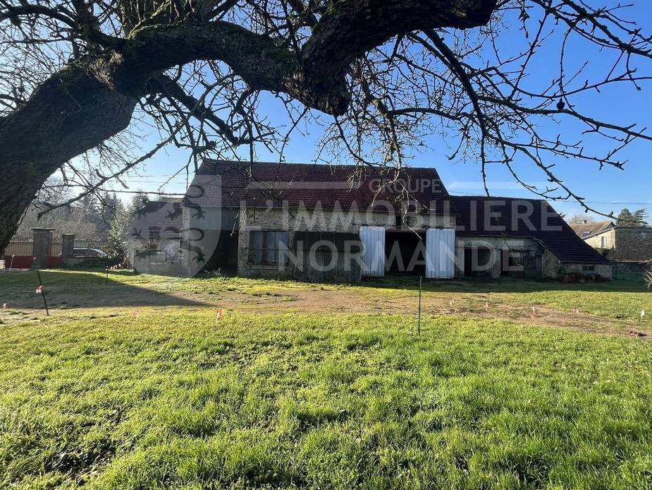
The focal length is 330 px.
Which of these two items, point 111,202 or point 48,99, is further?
point 111,202

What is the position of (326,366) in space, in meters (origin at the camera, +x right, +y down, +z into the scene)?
(0.01, 1.60, 4.43)

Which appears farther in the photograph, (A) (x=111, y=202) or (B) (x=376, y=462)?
(A) (x=111, y=202)

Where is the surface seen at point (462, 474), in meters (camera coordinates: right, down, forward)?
(0.98, 1.63, 2.36)

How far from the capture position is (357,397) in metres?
3.54

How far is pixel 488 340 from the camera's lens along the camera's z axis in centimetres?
600

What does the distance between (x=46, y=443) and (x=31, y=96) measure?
107 inches

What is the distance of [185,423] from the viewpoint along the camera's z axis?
9.95 feet

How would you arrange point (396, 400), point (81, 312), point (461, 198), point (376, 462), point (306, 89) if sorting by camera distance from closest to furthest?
point (306, 89) → point (376, 462) → point (396, 400) → point (81, 312) → point (461, 198)

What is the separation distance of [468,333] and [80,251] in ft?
114

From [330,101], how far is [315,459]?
2.60 m

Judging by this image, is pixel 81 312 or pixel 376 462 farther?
pixel 81 312

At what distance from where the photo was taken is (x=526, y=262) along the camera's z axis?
21704mm

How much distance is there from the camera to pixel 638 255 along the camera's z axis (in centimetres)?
2836

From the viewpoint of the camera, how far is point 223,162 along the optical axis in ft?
10.6

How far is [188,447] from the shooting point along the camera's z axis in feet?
8.82

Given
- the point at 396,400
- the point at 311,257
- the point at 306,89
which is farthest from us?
the point at 311,257

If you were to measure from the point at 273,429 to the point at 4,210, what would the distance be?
2.54 meters

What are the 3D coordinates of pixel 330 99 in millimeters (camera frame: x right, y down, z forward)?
(33, -959, 2131)

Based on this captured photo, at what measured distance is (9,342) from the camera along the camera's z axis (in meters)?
5.96

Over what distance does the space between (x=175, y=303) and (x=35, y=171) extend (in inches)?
372

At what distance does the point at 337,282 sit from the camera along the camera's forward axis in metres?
17.6

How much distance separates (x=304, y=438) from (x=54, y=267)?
92.4 ft
